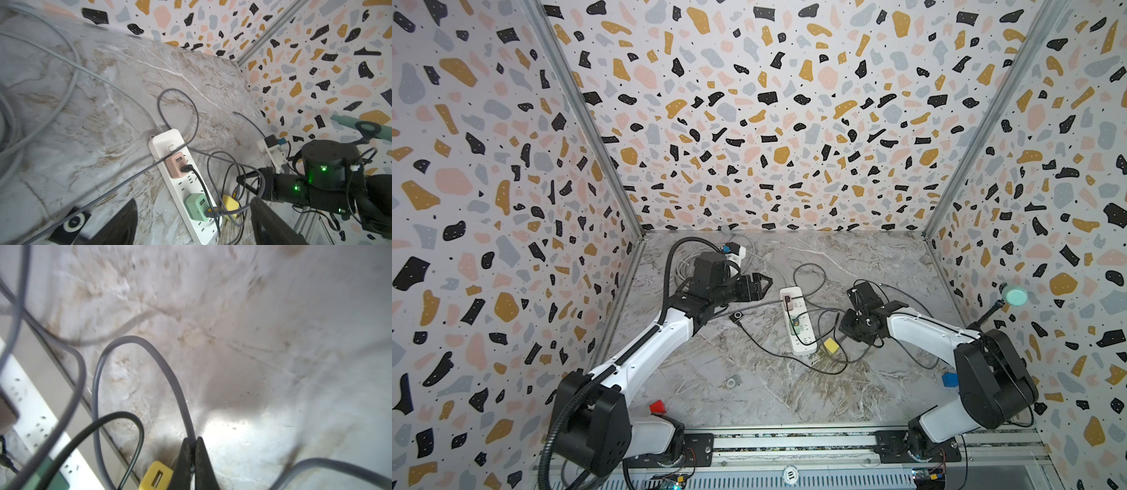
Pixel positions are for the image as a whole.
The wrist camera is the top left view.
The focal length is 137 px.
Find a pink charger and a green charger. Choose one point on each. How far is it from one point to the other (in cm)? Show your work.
Pink charger: at (176, 165), depth: about 24.8 cm
Green charger: at (193, 206), depth: about 25.1 cm
Gap across the image: about 7.8 cm
Depth gap = 25.1 - 24.8 = 0.3 cm
Straight-line distance = sqrt(gap across the image^2 + depth gap^2) = sqrt(7.8^2 + 0.3^2) = 7.8 cm
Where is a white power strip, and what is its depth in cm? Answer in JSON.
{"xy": [163, 139], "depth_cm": 30.3}
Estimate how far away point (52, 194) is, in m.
0.205
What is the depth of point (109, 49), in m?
0.350
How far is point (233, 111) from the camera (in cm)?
54.9
